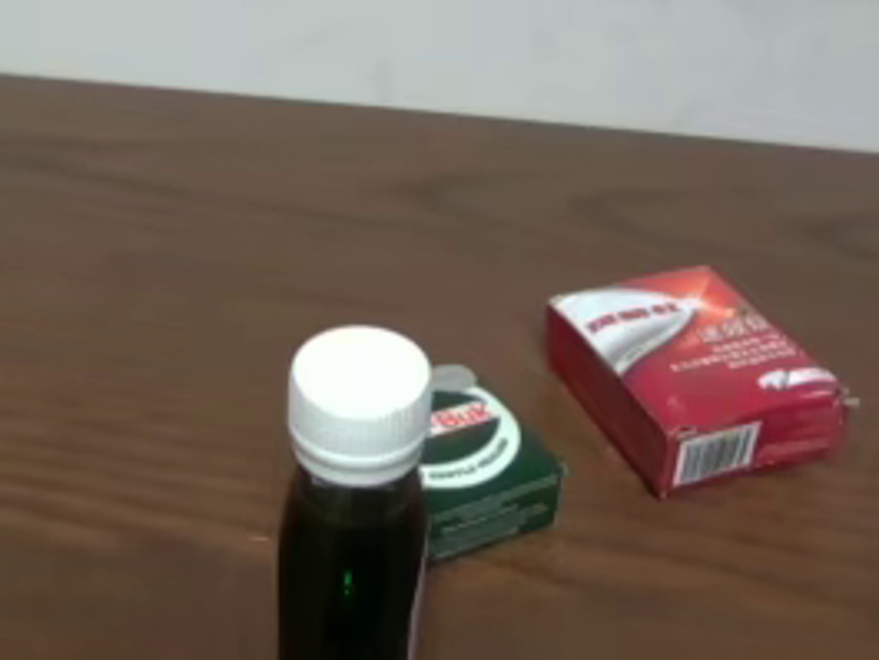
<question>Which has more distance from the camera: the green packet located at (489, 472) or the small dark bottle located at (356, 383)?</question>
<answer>The green packet.</answer>
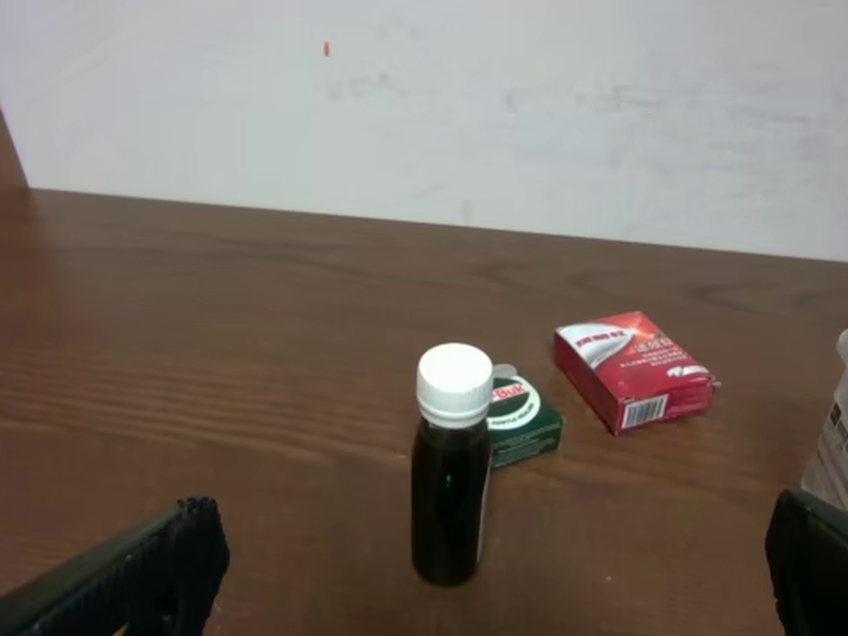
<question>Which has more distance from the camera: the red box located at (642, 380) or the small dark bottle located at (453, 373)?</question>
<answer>The red box.</answer>
